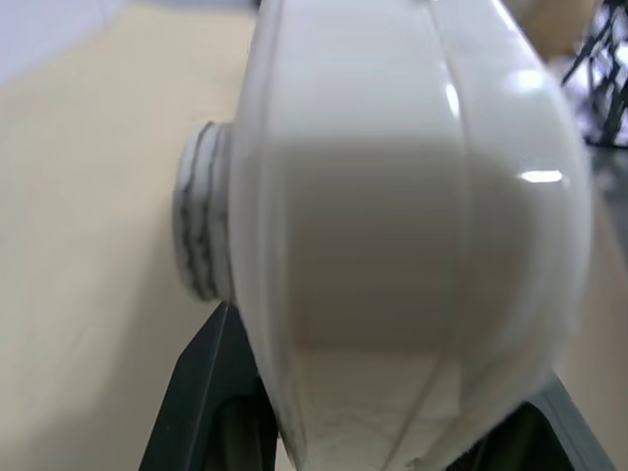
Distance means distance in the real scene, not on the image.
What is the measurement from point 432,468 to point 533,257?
0.038 m

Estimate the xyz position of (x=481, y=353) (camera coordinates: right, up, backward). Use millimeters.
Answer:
(25, -18, -62)

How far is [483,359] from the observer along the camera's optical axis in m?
0.063

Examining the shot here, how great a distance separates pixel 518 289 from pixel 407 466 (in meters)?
0.035

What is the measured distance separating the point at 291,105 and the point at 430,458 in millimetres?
58

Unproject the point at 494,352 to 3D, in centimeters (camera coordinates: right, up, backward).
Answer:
(2.7, -1.7, -6.2)

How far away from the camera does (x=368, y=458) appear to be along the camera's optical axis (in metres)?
0.069

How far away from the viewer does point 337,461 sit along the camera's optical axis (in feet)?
0.231

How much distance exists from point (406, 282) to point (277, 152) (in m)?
0.025

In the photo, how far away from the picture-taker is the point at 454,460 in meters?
0.066

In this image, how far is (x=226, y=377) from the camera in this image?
0.203 feet

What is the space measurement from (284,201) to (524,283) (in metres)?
0.035

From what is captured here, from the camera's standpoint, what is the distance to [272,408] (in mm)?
66

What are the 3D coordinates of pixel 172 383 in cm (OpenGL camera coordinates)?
(-2.1, -2.2, -6.3)

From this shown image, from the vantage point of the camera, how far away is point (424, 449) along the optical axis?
0.213 ft

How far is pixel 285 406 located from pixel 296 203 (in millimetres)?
31

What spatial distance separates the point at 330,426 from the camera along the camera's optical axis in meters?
0.064

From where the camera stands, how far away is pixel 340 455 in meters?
0.069
